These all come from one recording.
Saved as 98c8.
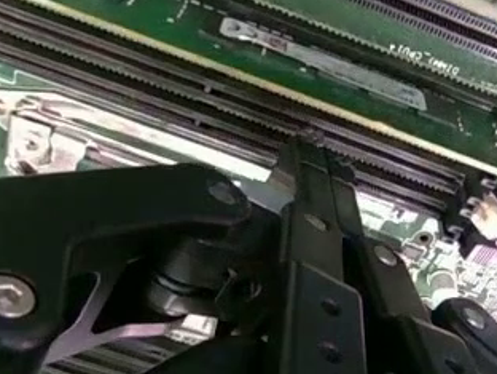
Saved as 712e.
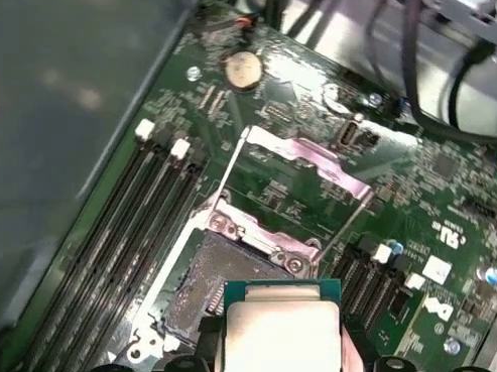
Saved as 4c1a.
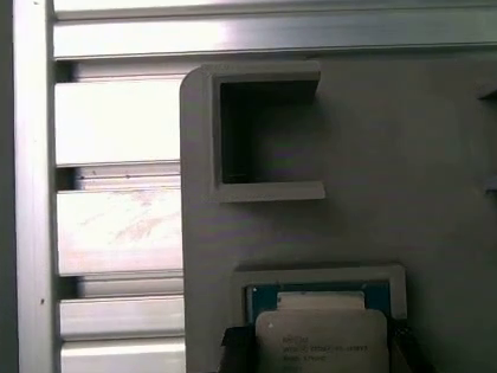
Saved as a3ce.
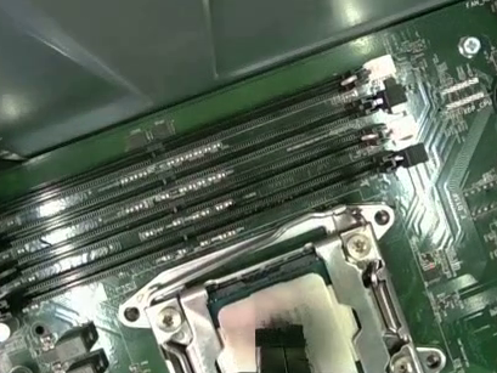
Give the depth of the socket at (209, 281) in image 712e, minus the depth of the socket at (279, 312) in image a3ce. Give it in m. 0.046 m
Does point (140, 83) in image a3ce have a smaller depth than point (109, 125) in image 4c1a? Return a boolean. True
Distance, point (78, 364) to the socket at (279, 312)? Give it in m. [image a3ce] Around 0.071 m
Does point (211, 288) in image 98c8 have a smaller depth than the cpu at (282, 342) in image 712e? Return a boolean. True
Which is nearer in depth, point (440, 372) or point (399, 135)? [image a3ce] Point (399, 135)
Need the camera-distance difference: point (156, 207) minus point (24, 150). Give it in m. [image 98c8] Around -0.079 m
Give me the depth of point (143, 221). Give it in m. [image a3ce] Around 0.168 m
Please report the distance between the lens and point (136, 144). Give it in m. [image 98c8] Around 0.175 m
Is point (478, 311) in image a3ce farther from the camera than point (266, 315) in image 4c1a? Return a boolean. True
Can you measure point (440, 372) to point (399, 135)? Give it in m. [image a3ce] Around 0.090 m
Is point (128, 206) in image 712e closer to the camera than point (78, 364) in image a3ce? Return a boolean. False
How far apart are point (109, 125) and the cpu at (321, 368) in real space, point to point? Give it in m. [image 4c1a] Around 0.113 m
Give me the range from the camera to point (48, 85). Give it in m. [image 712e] Around 0.135 m
